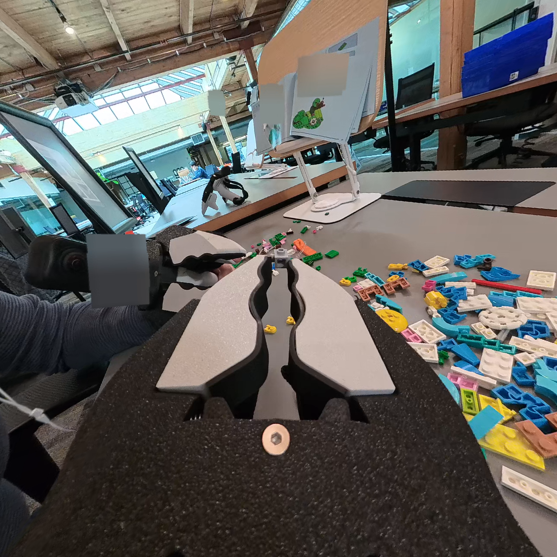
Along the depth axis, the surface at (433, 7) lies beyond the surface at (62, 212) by 112.8 cm.
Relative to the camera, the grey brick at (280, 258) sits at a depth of 13.4 cm.
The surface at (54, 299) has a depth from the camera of 189.3 cm.
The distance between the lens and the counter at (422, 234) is 34.7 cm.
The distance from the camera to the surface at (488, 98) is 125.4 cm.
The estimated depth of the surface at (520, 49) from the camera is 119.2 cm.
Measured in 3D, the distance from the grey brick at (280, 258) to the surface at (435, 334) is 15.9 cm.
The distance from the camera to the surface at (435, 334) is 19.9 cm.
